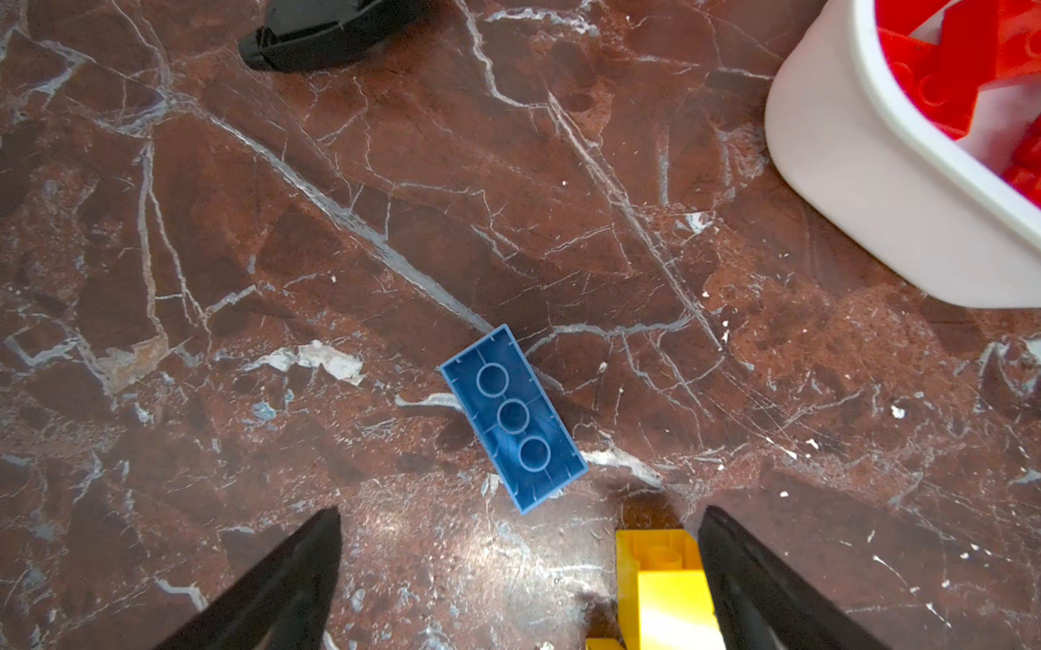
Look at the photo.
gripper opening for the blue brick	3.1 cm
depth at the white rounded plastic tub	12.6 cm
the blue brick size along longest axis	6.4 cm
